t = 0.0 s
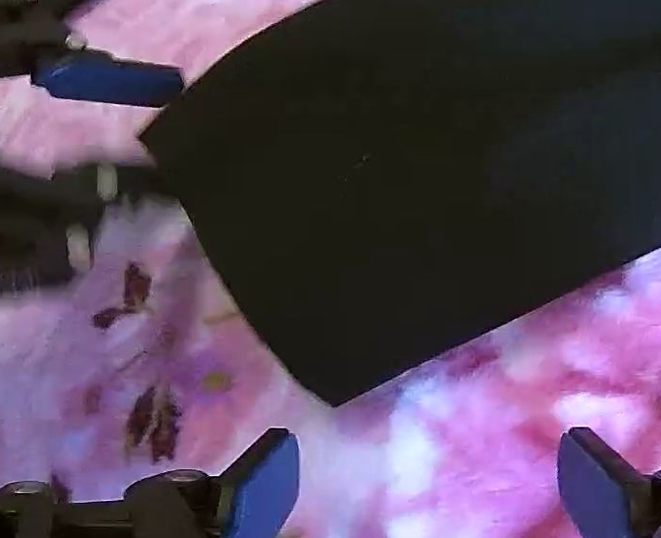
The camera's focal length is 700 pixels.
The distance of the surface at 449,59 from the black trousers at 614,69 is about 0.057 m.
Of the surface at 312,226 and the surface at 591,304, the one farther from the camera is the surface at 312,226.
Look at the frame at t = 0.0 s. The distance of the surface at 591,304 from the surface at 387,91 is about 0.101 m.
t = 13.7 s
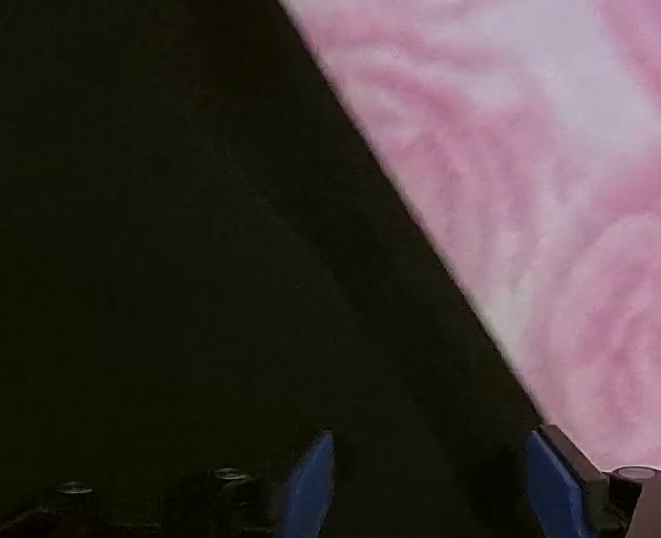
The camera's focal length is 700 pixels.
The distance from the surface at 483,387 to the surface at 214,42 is 0.125 m.
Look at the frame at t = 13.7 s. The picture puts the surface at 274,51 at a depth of 0.201 m.
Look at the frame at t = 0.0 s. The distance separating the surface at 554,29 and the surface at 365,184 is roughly 0.083 m.
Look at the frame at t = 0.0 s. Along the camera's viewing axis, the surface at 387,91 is 0.238 m out.
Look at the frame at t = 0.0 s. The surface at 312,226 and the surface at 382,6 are 0.092 m apart.
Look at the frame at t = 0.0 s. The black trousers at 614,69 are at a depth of 0.205 m.
